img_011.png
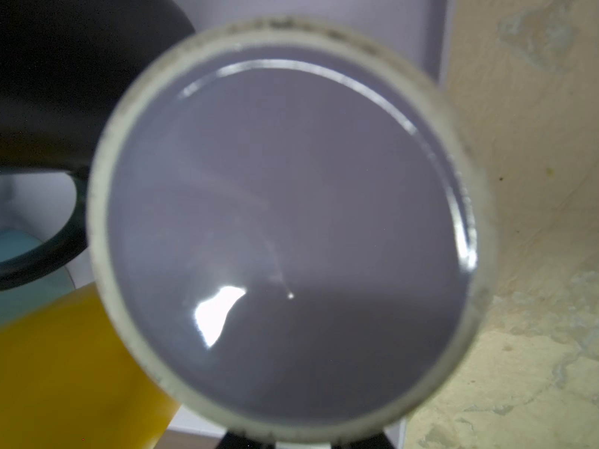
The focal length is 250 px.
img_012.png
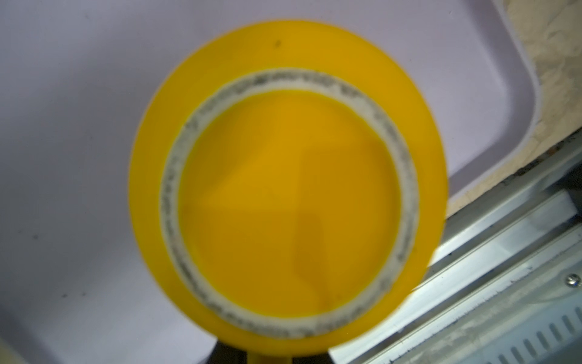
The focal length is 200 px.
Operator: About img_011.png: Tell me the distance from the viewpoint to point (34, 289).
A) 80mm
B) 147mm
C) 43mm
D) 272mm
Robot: B
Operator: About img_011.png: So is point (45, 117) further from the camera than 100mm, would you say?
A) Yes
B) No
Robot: B
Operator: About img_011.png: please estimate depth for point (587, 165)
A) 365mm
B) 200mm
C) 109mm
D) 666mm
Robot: C
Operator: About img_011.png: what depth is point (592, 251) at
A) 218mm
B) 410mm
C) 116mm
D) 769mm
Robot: C
